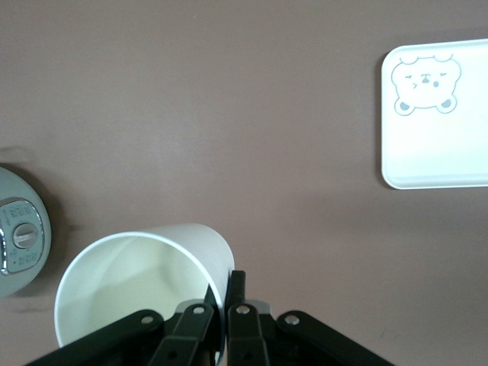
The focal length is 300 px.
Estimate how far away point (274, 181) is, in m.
0.50
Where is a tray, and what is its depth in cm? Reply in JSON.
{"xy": [435, 163], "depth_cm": 46.9}
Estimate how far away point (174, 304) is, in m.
0.20
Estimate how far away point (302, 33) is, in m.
0.47
